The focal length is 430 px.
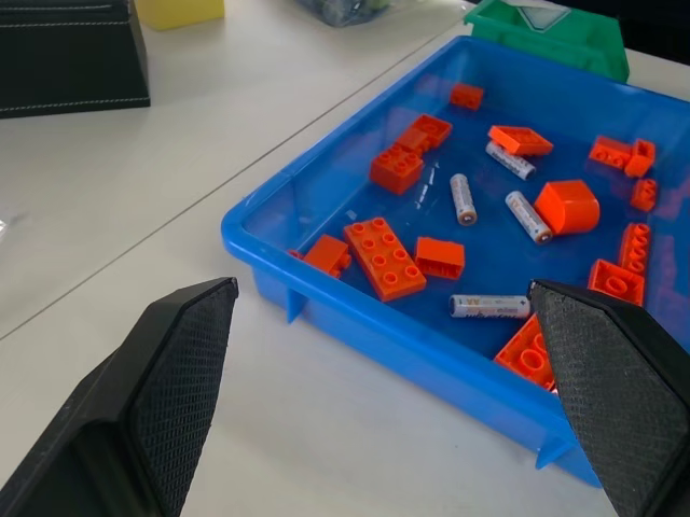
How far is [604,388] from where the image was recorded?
7.4 centimetres

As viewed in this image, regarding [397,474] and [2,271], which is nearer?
[397,474]

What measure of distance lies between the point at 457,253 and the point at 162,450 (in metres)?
0.230

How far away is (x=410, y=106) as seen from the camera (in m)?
0.349

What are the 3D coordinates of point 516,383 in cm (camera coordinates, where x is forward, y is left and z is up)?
(17.6, -7.2, -5.0)

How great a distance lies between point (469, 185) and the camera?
0.344 meters

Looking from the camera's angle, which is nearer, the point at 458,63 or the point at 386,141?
the point at 386,141

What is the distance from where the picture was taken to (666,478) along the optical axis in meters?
0.060

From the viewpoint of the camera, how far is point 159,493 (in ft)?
0.208

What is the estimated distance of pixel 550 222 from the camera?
0.304 meters

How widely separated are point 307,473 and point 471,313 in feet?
0.410

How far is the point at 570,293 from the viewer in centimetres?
8.6

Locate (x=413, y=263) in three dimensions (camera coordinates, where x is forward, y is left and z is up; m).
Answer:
(0.264, -0.043, 0.001)

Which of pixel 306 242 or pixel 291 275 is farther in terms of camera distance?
pixel 306 242

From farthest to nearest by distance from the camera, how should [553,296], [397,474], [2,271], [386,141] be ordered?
[386,141] > [2,271] > [397,474] > [553,296]

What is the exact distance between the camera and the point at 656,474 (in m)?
0.061

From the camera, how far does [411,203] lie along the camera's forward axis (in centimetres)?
32.3

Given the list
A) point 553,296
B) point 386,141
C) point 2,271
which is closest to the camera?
point 553,296

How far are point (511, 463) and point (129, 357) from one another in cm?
20.6

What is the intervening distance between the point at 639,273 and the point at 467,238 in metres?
0.108

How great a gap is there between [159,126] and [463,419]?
349mm

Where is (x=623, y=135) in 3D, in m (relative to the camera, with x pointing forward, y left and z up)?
(0.381, -0.255, 0.119)

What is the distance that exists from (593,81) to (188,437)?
0.436 metres
